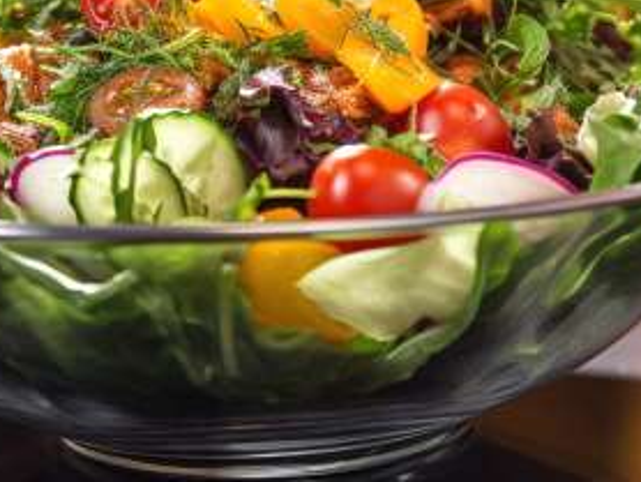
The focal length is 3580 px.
From where the picture was taken, the cherry tomato located at (367, 187) is about 32.7 in away.
Going straight from pixel (40, 84) to the radish slice located at (496, 187) covers 6.8 in.
Pixel (307, 61) and the cherry tomato located at (367, 187) sit about 4.0 in from each other.
In camera coordinates, the radish slice located at (496, 187) has a depth of 32.7 in.
The picture puts pixel (310, 356) at a depth of 32.0 in.
Seen from the camera, pixel (591, 231) lies at a depth of 32.0 in.
The distance from the camera to pixel (307, 61) is 36.5 in.
Relative to the camera, pixel (40, 84) sits at a depth of 37.8 in.
